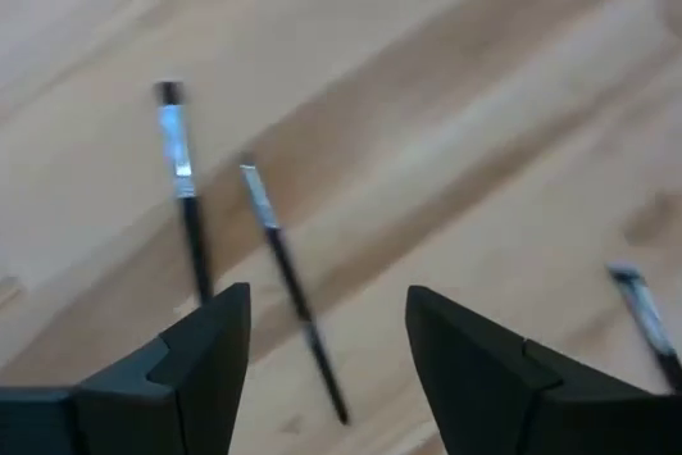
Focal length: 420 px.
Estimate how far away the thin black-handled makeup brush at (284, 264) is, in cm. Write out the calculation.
True size ≈ 13.9 cm
Endpoints: (245, 160), (345, 423)
Size in pixels = √((345 - 245)² + (423 - 160)²) = 281 px
Distance = focal length · true size / size in pixels = 420 · 13.9 / 281 = 20.8 cm
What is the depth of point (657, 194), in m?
0.216
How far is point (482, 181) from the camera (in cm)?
20.4
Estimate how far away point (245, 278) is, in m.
0.196
